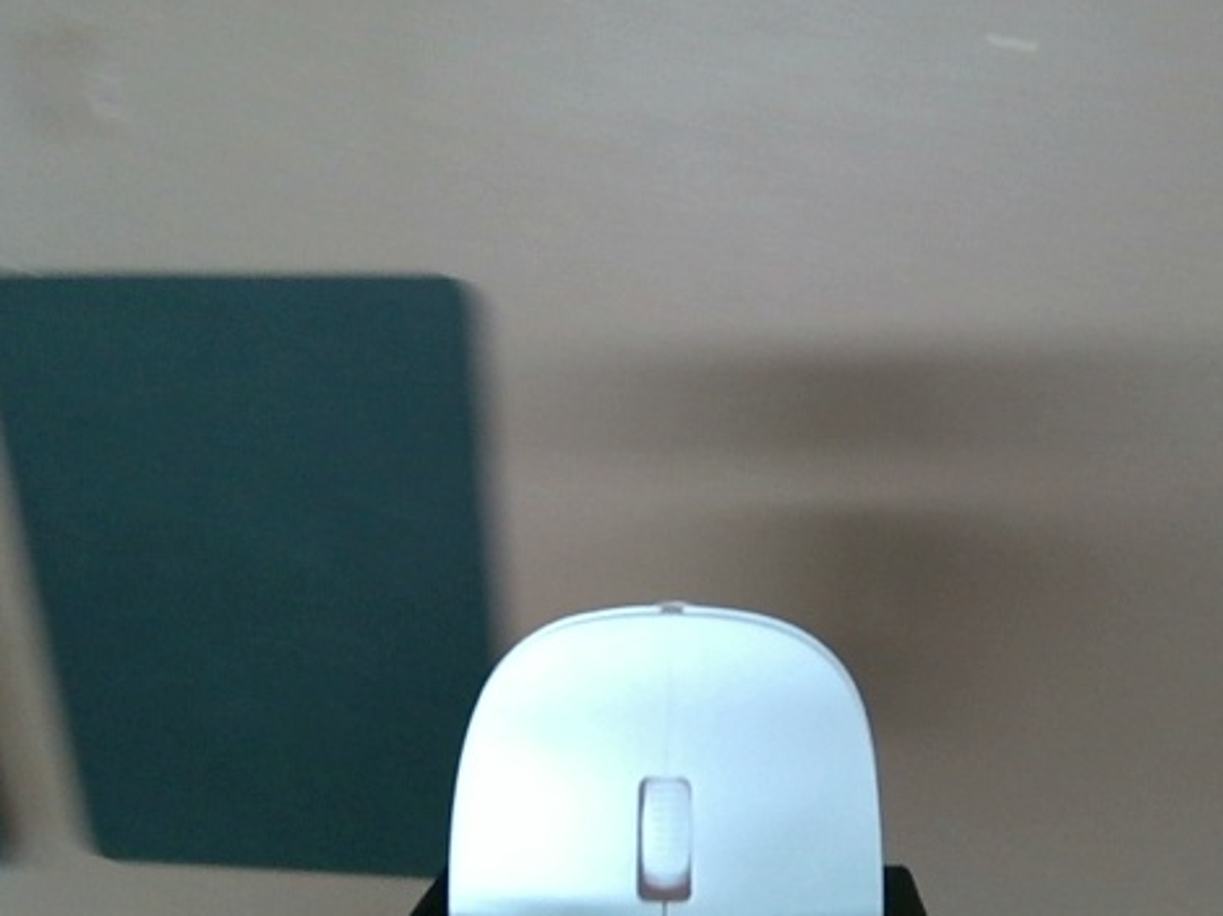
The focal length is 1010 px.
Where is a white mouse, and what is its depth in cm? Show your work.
Pixel: (663, 865)
Edges: (449, 875), (880, 875)
Span in pixels = 880 − 449 = 431 px
Actual span ≈ 5.9 cm
Depth = focal length × actual span / span in pixels = 1010 × 5.9 / 431 = 13.8 cm
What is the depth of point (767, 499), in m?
0.306
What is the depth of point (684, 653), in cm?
14.2
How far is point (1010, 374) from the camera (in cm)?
28.9
